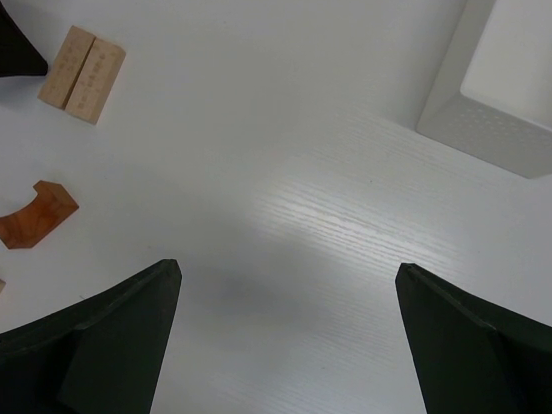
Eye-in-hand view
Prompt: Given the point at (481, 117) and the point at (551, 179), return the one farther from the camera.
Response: point at (551, 179)

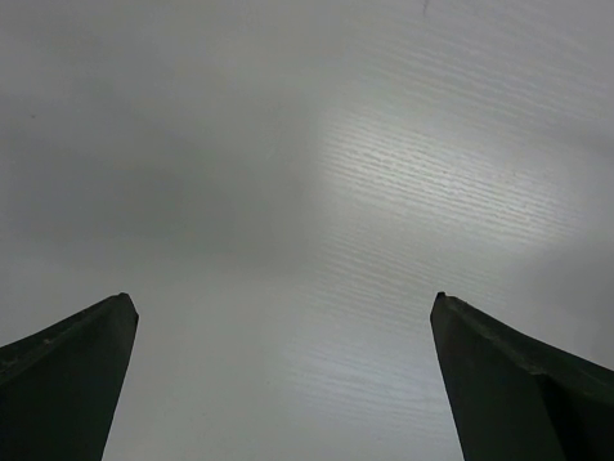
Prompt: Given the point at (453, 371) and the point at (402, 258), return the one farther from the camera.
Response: point at (402, 258)

